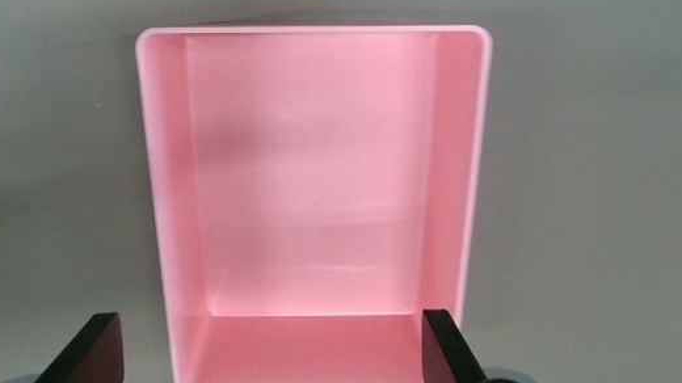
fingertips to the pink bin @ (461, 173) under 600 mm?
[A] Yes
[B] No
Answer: A
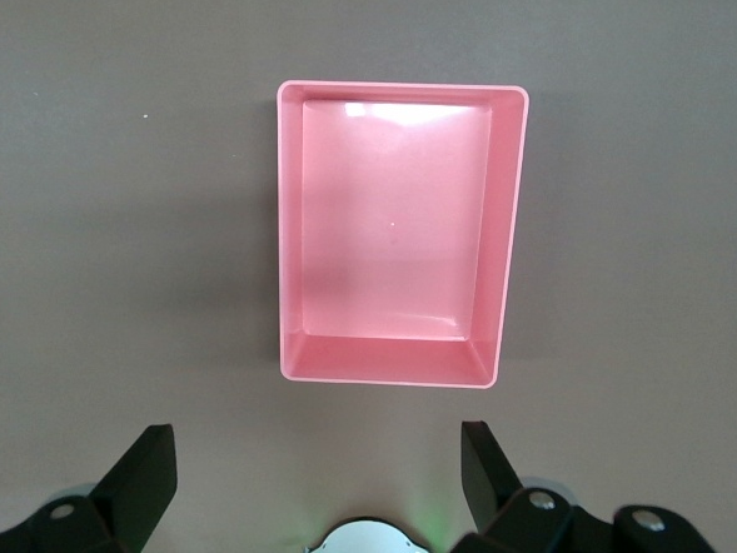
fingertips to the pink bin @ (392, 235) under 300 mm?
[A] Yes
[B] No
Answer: B
